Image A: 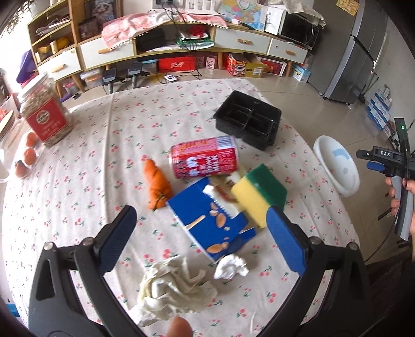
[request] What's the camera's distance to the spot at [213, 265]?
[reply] Approx. 16.9 centimetres
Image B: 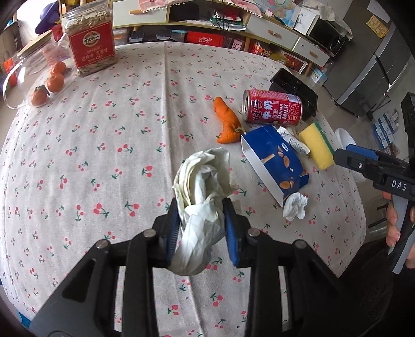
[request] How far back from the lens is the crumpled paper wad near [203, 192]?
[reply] Approx. 9.5 centimetres
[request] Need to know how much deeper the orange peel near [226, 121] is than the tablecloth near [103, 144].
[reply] Approx. 3.1 centimetres
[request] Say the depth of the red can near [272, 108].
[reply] Approx. 19.5 centimetres
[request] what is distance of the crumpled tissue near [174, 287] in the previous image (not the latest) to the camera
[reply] Approx. 11.8 centimetres
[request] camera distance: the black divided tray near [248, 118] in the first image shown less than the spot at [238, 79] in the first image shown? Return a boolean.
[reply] True
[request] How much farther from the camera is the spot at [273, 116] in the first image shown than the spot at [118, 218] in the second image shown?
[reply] 17.0 centimetres
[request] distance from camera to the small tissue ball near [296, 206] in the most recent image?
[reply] Approx. 16.5 centimetres
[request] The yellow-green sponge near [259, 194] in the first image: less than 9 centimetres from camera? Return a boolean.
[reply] False
